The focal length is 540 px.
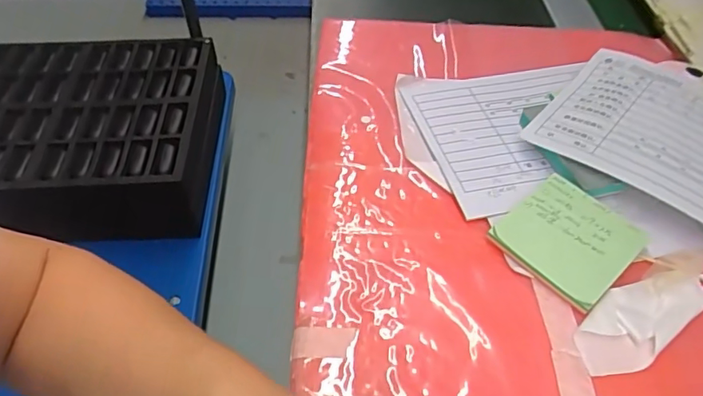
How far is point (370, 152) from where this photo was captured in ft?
1.356

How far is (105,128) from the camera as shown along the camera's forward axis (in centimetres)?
102.3

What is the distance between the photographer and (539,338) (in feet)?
1.046

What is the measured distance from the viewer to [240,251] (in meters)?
1.434

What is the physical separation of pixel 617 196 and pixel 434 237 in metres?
0.135

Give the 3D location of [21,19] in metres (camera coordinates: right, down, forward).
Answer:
(-0.721, -0.391, 1.186)

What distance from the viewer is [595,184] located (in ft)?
1.255

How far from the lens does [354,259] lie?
0.351 m

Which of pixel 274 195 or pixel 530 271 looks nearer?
pixel 530 271

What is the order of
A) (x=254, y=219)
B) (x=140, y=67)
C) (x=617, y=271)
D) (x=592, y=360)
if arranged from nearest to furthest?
(x=592, y=360) < (x=617, y=271) < (x=140, y=67) < (x=254, y=219)

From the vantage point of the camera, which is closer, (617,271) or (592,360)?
(592,360)

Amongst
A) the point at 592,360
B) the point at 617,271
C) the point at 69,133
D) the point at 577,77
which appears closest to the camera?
the point at 592,360

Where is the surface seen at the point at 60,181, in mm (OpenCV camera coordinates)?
(-498, -28, 926)

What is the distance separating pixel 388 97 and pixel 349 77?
3.9 cm

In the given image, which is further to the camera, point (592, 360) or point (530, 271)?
point (530, 271)

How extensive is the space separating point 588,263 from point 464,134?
139 millimetres

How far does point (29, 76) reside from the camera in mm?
1131

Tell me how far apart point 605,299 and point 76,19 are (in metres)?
1.247

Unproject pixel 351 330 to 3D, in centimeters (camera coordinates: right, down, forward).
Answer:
(0.0, 7.8, 31.9)

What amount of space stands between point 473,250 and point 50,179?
2.754ft

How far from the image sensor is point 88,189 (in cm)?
93.8

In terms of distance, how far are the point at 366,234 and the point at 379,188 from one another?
1.70 inches

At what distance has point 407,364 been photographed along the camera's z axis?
0.306 metres
